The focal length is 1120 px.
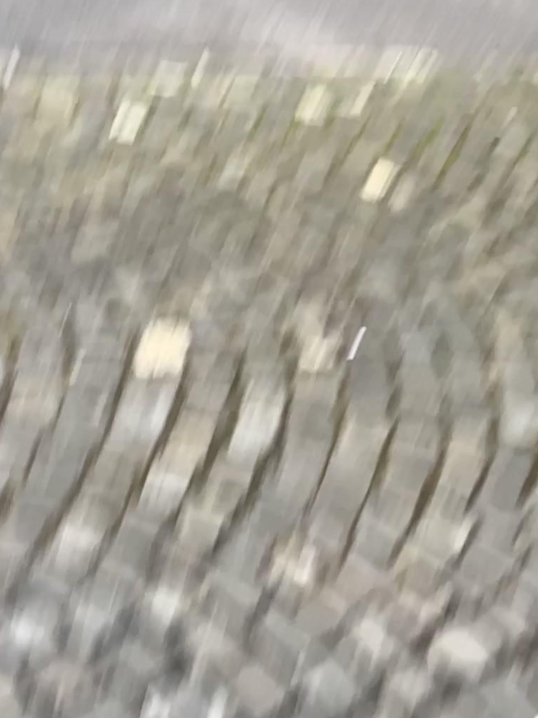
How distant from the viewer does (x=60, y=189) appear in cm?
256

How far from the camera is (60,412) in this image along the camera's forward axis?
195 cm

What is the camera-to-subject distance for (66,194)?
2557 millimetres

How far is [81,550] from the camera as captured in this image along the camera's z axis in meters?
1.74

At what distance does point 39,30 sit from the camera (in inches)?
162

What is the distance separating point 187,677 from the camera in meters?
1.58

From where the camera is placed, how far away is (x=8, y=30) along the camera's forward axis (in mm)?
4073

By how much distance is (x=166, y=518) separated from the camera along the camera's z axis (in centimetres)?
179

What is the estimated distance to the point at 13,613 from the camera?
164 cm
